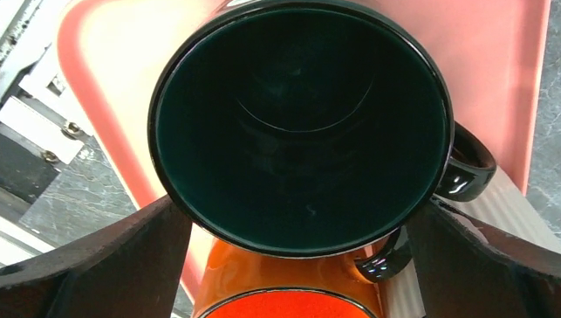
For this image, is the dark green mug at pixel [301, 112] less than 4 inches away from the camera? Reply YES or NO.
NO
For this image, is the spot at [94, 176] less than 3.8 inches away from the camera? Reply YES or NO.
NO
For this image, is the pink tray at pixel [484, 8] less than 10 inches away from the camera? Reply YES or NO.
YES
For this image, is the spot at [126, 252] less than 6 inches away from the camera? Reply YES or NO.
YES
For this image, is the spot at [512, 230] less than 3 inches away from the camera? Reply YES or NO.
NO
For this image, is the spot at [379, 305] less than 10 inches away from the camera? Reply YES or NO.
YES
